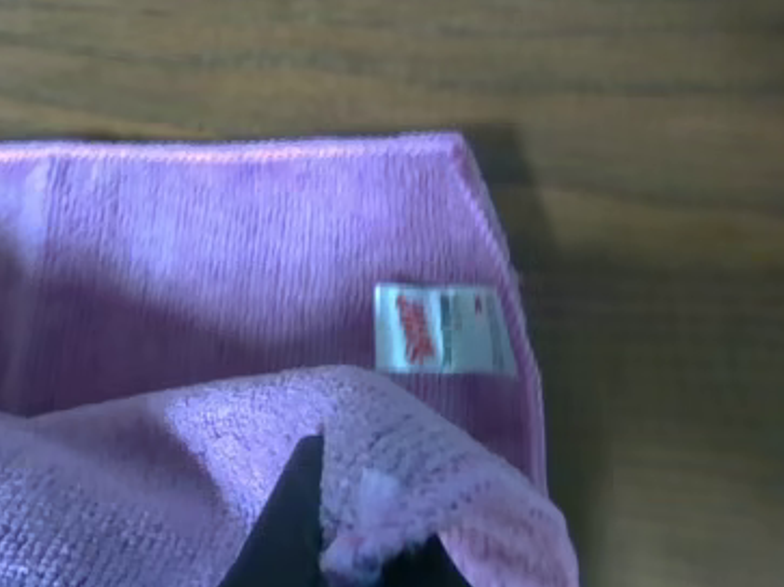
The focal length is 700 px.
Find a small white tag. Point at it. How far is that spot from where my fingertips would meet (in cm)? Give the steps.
Where the fingertips would meet: at (329, 489), depth ≈ 9.5 cm
Small white tag: at (439, 322), depth ≈ 17.0 cm
Forward = object depth - fingertip depth = 17.0 - 9.5 = 7.5 cm
Right of the fingertips ≈ 2.7 cm
Down from the fingertips ≈ -1.3 cm
Straight-line distance = √(forward² + right² + down²) = √(7.5² + 2.7² + (-1.3)²) = 8.1 cm
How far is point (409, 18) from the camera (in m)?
0.198
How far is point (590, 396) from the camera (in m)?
0.164
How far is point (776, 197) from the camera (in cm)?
16.6
